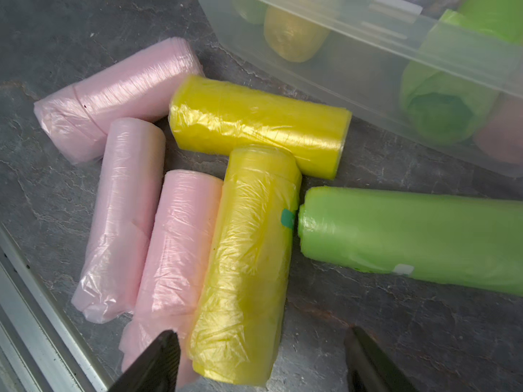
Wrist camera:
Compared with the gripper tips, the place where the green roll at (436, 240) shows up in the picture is higher.
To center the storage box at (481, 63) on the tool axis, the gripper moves 98 millimeters right and 94 millimeters up.
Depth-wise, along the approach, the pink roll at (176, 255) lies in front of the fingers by 72 millimeters.
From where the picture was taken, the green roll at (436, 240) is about 141 millimeters away.
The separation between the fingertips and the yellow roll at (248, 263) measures 56 millimeters.
